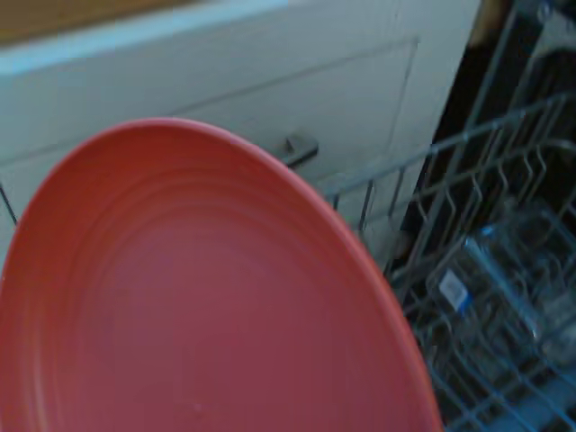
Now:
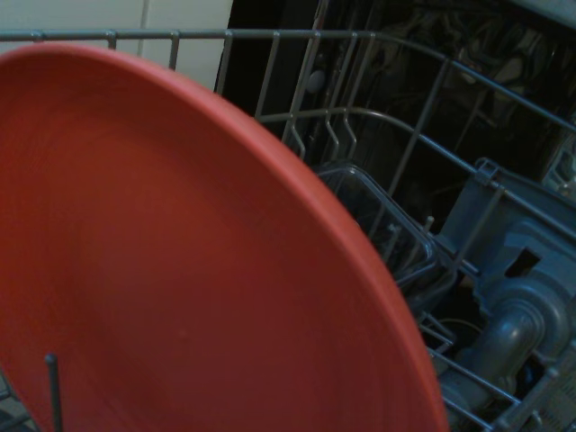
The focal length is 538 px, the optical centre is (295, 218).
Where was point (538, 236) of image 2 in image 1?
out of view
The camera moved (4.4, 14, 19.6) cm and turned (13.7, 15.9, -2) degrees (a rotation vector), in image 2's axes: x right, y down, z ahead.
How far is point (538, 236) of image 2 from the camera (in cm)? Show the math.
In image 1: out of view, so can't triangulate
Estimated depth ≈ 34.4 cm
